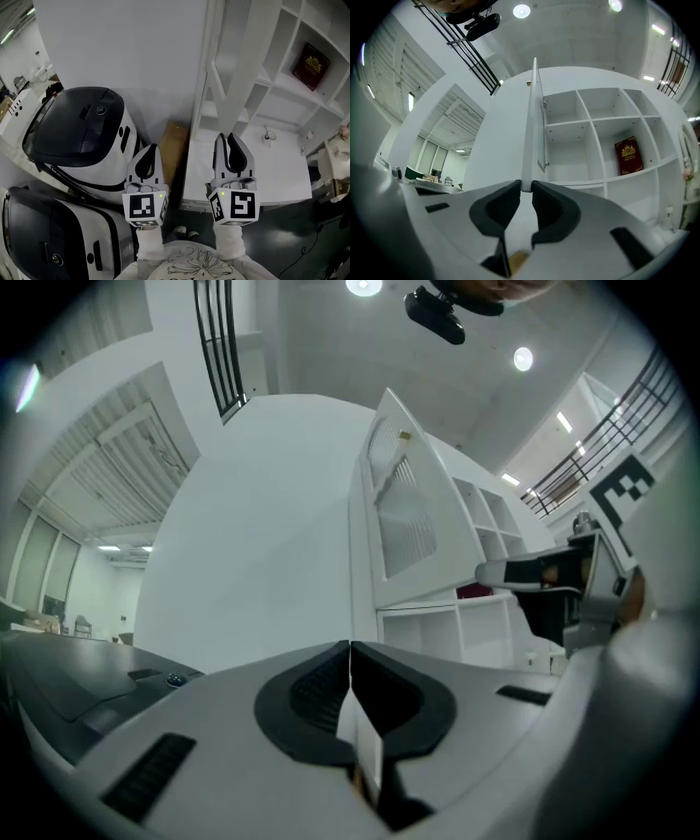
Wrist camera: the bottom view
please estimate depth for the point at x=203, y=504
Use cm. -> 75.0 centimetres
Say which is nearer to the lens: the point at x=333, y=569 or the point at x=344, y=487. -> The point at x=333, y=569
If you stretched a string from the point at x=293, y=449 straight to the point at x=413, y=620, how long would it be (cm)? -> 131.3 centimetres
